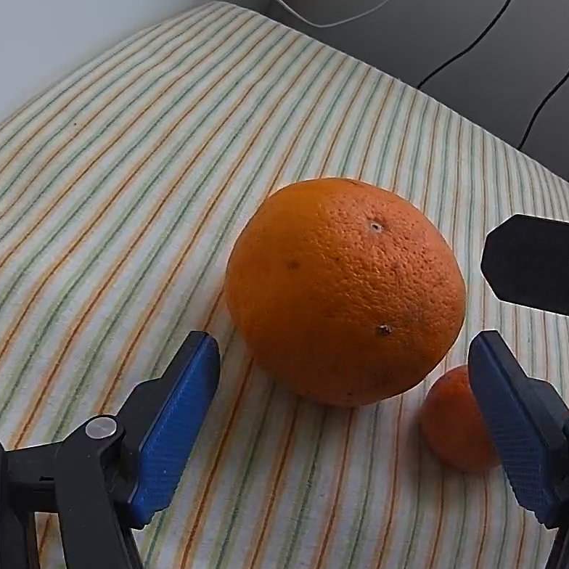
The true width of the large orange at (342, 287) is 2.6 in.
